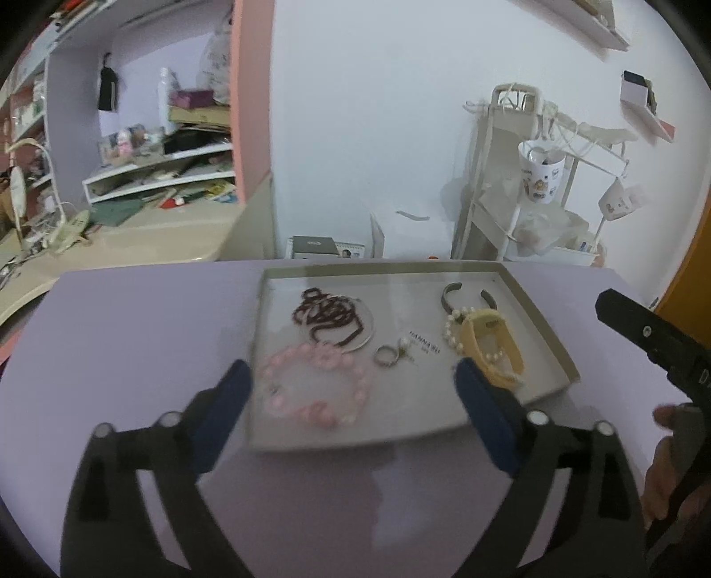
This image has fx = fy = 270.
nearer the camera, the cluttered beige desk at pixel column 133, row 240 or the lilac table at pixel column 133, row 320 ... lilac table
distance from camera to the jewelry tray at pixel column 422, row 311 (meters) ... 0.285
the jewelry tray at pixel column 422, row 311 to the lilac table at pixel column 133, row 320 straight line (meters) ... 0.329
